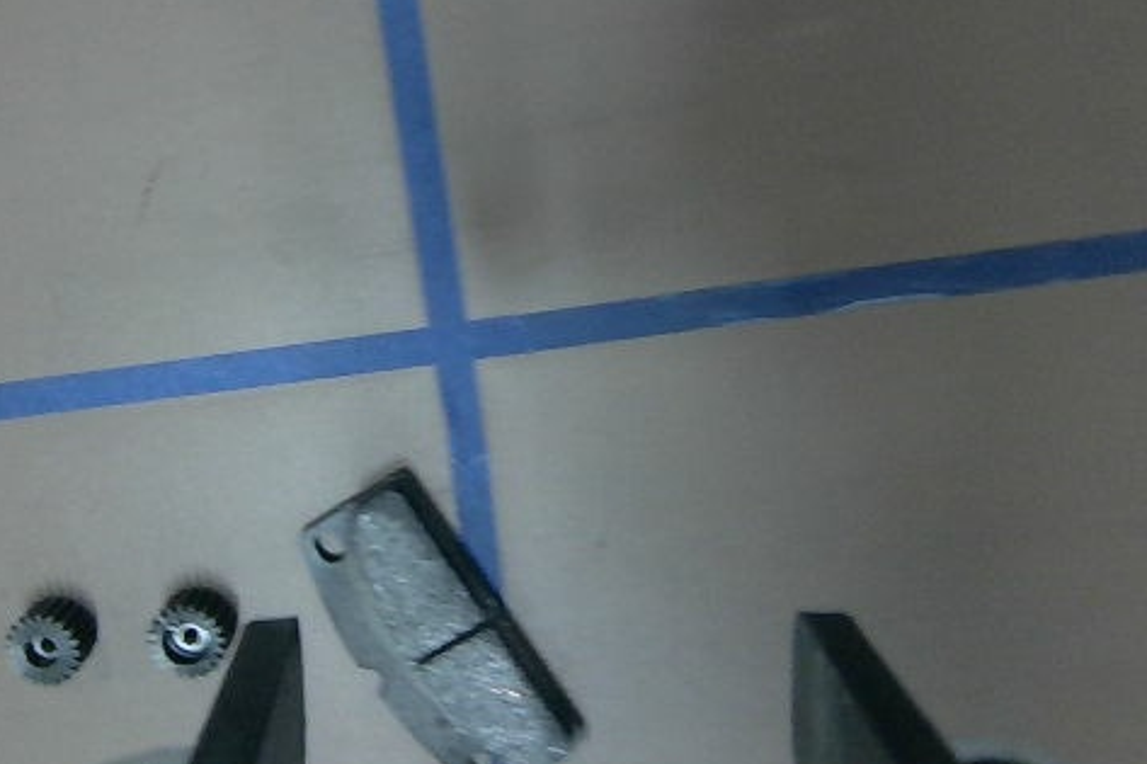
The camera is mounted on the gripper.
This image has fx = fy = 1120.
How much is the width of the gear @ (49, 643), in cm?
2.6
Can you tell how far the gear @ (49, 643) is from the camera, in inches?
12.5
